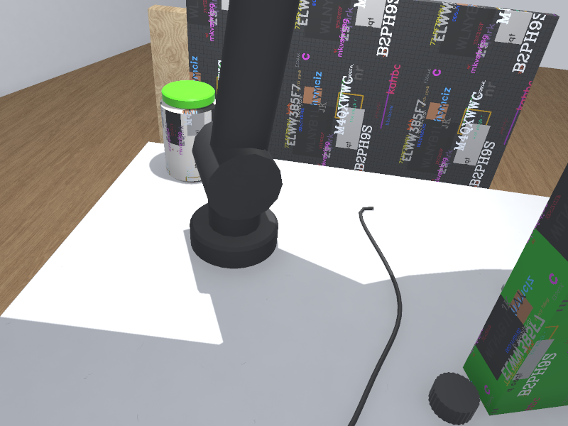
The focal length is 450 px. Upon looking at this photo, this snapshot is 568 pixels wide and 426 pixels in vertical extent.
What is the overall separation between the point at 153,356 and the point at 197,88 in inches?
15.37

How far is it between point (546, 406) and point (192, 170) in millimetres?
534

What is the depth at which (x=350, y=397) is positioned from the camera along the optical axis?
0.435 metres

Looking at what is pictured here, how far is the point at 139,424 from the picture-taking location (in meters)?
0.398

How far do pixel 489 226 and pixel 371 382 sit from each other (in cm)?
35.5

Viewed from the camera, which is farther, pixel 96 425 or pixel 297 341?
pixel 297 341

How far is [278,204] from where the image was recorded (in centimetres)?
68.5

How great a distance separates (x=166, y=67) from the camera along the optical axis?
1596mm

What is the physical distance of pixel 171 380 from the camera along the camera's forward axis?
435mm

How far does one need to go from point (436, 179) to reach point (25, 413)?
3.089ft

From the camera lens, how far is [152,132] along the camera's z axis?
2.831 meters

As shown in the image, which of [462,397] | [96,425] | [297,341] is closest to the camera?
[96,425]

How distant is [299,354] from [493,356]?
0.185 meters

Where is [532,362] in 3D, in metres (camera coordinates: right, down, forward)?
(0.210, 0.126, 0.383)

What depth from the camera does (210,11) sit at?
933mm

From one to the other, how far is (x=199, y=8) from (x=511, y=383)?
2.844ft

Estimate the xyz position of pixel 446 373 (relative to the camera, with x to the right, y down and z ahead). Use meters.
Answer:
(0.158, 0.156, 0.441)

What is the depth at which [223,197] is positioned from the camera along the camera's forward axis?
1.647ft

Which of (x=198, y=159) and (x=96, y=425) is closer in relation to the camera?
(x=96, y=425)

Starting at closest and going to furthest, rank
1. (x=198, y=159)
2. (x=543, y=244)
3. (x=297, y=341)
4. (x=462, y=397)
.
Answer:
(x=543, y=244)
(x=462, y=397)
(x=297, y=341)
(x=198, y=159)

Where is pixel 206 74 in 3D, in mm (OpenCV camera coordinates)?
(-174, -310, 1013)

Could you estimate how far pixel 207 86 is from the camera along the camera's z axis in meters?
0.674
